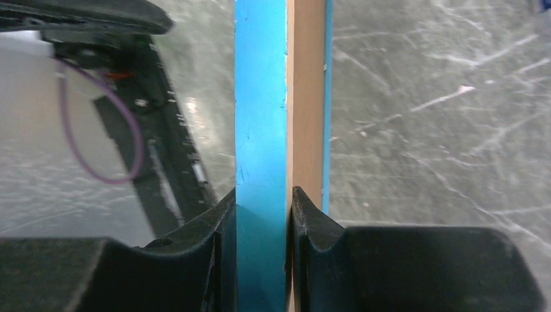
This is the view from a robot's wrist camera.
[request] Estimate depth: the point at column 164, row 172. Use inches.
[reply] Estimated at 17.8 in.
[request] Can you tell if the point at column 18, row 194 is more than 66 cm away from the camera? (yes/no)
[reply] no
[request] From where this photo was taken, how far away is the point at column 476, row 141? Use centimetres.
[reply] The camera is 42.7 cm from the point at column 476, row 141.
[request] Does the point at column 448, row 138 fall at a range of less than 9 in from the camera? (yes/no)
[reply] no
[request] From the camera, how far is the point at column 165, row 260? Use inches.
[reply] 1.7 in, roughly.
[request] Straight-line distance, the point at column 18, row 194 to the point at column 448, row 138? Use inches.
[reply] I get 27.8 in.
